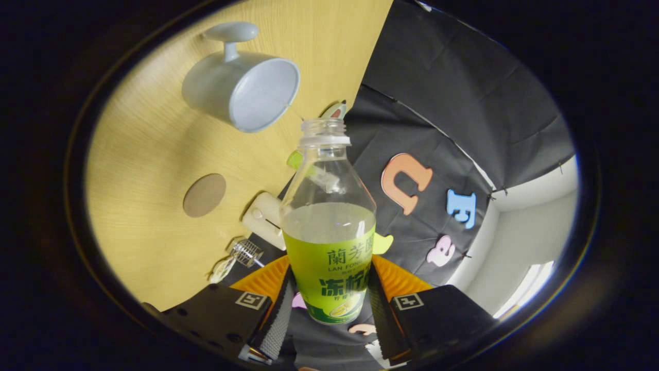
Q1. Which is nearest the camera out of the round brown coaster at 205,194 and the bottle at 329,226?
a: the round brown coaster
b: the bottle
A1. b

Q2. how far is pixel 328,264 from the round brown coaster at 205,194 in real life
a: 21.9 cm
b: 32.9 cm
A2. b

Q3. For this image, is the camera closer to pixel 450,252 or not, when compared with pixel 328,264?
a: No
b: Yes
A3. a

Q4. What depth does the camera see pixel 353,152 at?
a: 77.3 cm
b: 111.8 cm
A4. a

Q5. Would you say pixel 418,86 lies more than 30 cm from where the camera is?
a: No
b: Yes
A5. b

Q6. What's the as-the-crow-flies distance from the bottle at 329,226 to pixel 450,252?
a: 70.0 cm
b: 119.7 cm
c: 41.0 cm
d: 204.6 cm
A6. b

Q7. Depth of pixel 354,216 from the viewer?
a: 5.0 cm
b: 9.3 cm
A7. b

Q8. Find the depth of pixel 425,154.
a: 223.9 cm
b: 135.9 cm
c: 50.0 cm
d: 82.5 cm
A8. d

